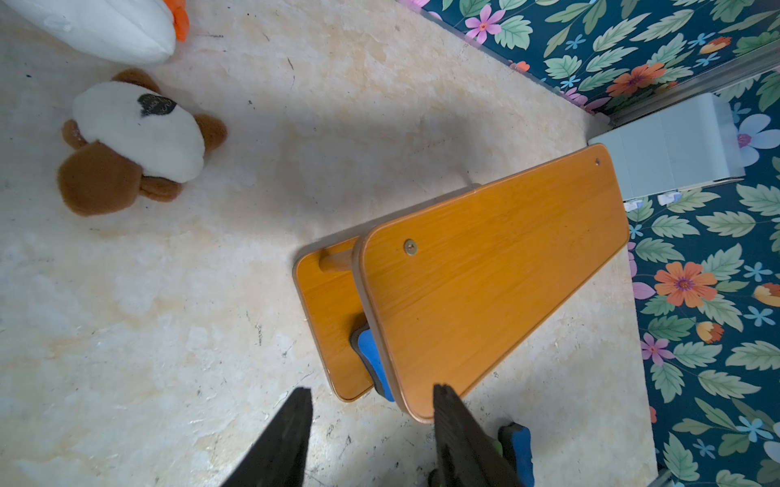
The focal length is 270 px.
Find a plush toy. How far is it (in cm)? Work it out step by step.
Location: (139, 141)
Edges: (88, 215), (164, 96)
Span in the image = sqrt((164 - 88)^2 + (215 - 96)^2) = 141 px
True span ≈ 9.0 cm
Depth = focal length * true span / span in the image = 270 * 9.0 / 141 = 17.2 cm
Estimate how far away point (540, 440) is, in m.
0.396
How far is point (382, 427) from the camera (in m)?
0.277
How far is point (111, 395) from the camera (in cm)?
18.4
